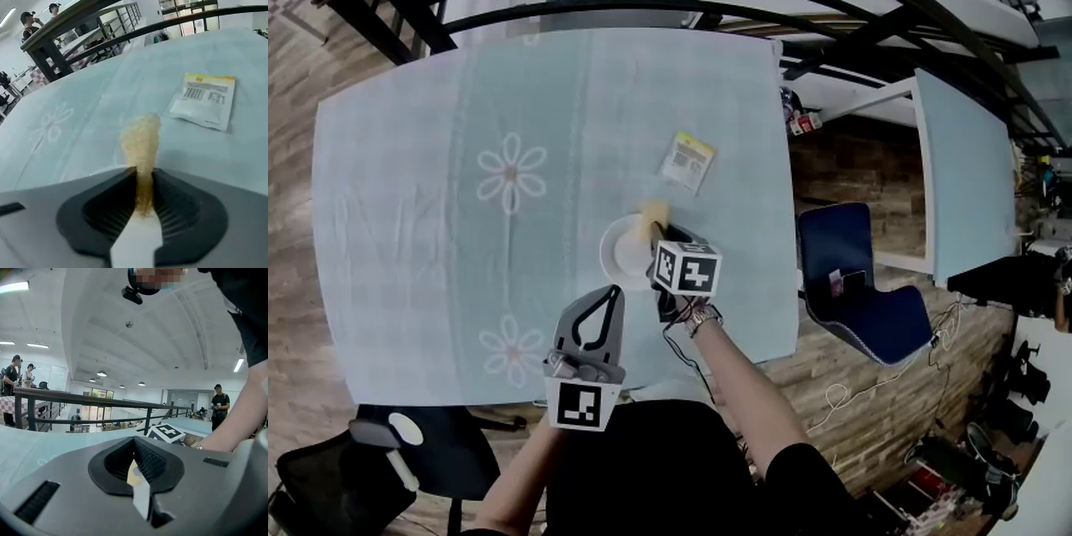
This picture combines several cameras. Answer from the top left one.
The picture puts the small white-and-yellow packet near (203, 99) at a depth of seven inches.
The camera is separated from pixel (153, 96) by nine inches.
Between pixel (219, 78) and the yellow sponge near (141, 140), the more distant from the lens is pixel (219, 78).
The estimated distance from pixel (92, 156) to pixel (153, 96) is six inches.
